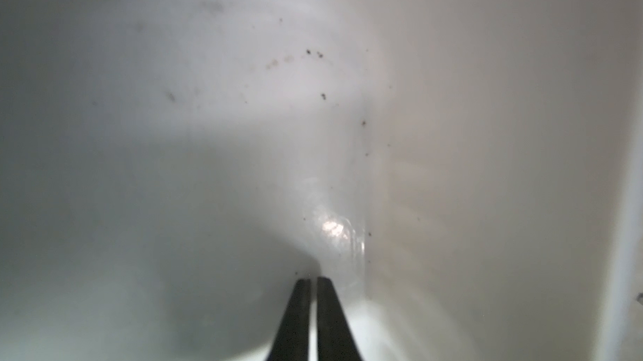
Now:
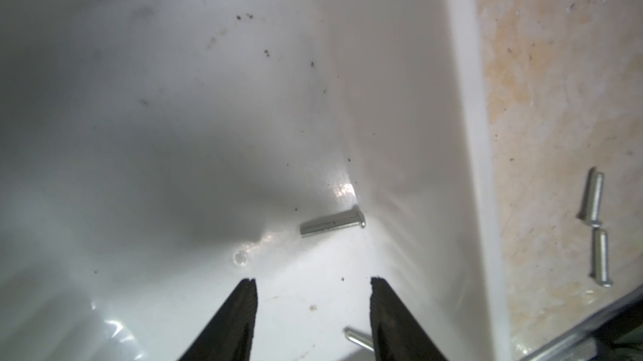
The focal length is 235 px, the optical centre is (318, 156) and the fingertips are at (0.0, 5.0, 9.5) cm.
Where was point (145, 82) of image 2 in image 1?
[182, 76]
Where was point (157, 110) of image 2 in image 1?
[183, 110]
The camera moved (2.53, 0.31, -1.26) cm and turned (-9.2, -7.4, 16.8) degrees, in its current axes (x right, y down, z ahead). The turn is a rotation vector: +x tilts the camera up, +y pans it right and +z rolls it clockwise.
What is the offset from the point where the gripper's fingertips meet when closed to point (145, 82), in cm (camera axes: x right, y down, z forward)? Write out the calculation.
In image 1: (182, 76)
Lens distortion: small
Corrected for the turn = (182, 76) rotated by (9.2, 7.4, -16.8) degrees = (192, 78)
Shift in x = 192 - 145 = 47 px
Pixels from centre = 192 - 318 = -126 px
Depth = (focal length · move right - pixels from centre · move ahead) / shift = (235 · 2.53 - (-126) · (-1.26)) / 47 = (594.55 - 158.76) / 47 = 435.79 / 47 = 9.3 cm
Right of the camera ≈ -6.8 cm
Down from the camera ≈ -2.7 cm
Offset = (right, down, depth) - fingertips = (-6.8, -2.7, 9.3) - (0.0, 5.0, 9.5) = (-6.8, -7.7, -0.2) cm
Would the fingertips close on that exact spot? no
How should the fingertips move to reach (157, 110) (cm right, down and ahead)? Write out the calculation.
In image 1: (183, 110)
Lens distortion: small
Corrected for the turn = (183, 110) rotated by (9.2, 7.4, -16.8) degrees = (205, 110)
Shift in x = 205 - 157 = 48 px
Pixels from centre = 205 - 318 = -113 px
Depth = (focal length · move right - pixels from centre · move ahead) / shift = (235 · 2.53 - (-113) · (-1.26)) / 48 = (594.55 - 142.38) / 48 = 452.17 / 48 = 9.4 cm
Right of the camera ≈ -6.5 cm
Down from the camera ≈ -1.7 cm
Offset = (right, down, depth) - fingertips = (-6.5, -1.7, 9.4) - (0.0, 5.0, 9.5) = (-6.5, -6.7, -0.1) cm
Would the fingertips close on that exact spot? no
